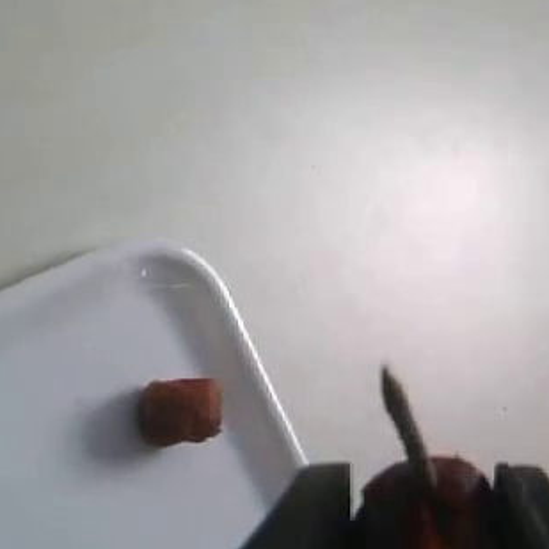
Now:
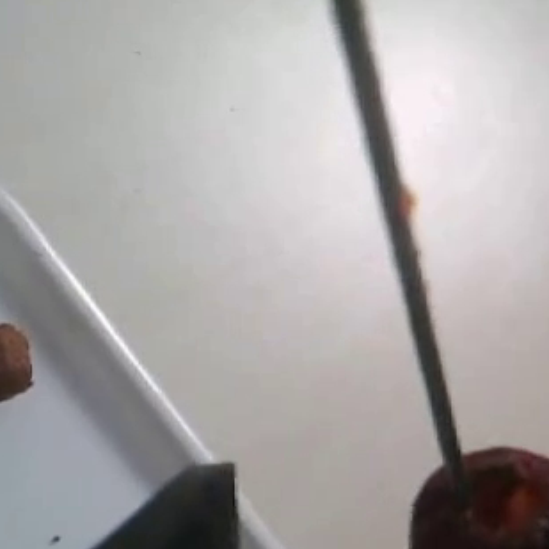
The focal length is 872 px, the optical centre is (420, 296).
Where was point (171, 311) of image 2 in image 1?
[313, 385]
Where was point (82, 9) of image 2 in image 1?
[278, 126]
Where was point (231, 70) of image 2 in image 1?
[377, 185]
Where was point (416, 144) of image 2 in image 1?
[510, 263]
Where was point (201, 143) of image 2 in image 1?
[349, 244]
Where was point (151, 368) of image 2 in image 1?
[294, 431]
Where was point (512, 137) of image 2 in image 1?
out of view
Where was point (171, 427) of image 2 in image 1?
hidden
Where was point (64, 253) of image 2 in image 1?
[244, 325]
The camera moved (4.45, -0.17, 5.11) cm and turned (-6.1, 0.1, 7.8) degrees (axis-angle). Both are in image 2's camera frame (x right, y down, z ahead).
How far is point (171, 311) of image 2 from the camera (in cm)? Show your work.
Match in image 1: (313, 385)
Lens distortion: small
With the camera's turn undone = (313, 385) rotated by (6.1, -0.1, -7.8) degrees = (319, 306)
Parallax in x = 319 − 171 = 148 px
Pixels from centre = 319 − 420 = -101 px
Depth = (focal length × move right − pixels from centre × move ahead) / parallax = (872 × 4.45 − (-101) × 5.11) / 148 = (3880.4 − (-516.11)) / 148 = 4396.51 / 148 = 29.7 cm
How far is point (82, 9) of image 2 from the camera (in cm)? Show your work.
Match in image 1: (278, 126)
Lens distortion: small
With the camera's turn undone = (278, 126) rotated by (6.1, -0.1, -7.8) degrees = (244, 49)
Parallax in x = 244 − 82 = 162 px
Pixels from centre = 244 − 420 = -176 px
Depth = (focal length × move right − pixels from centre × move ahead) / parallax = (872 × 4.45 − (-176) × 5.11) / 162 = (3880.4 − (-899.36)) / 162 = 4779.76 / 162 = 29.5 cm
